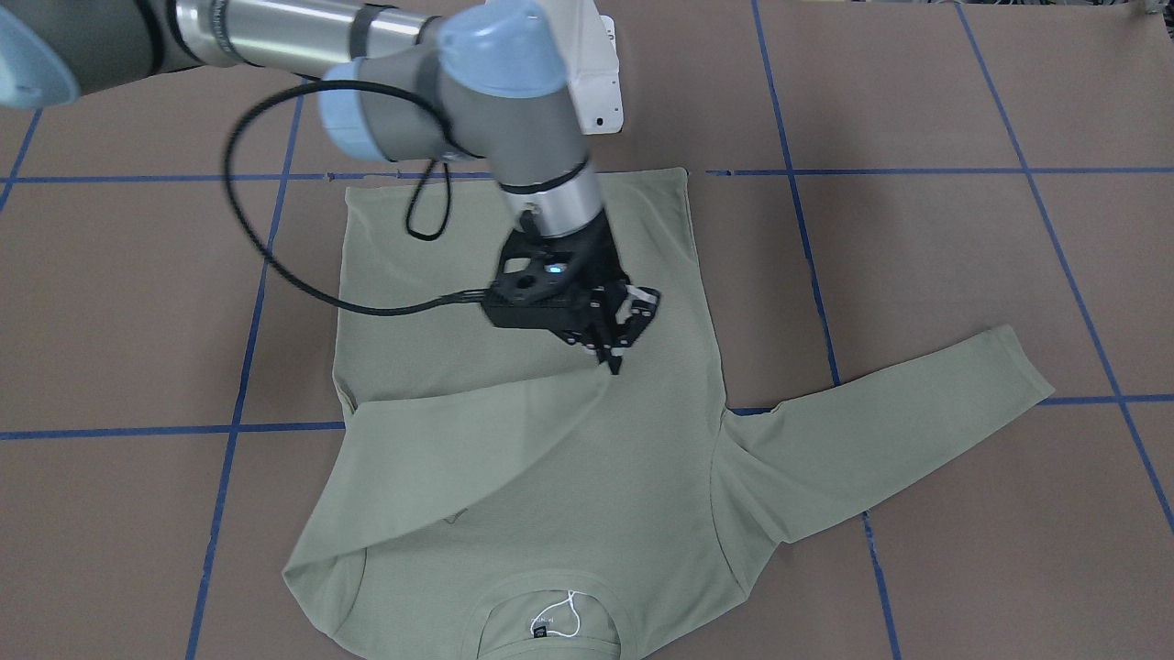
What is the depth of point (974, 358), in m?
0.893
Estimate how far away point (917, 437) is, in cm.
84.6
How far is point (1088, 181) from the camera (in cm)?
105.1
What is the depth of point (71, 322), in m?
0.856
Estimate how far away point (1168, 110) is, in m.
1.129
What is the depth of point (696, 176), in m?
1.016
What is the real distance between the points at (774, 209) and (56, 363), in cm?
103.8
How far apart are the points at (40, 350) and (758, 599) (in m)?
0.981
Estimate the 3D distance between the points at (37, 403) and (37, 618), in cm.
26.7
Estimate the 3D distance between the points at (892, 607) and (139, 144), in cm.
125.3
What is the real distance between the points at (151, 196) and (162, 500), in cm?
47.1
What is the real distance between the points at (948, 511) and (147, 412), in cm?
103.6
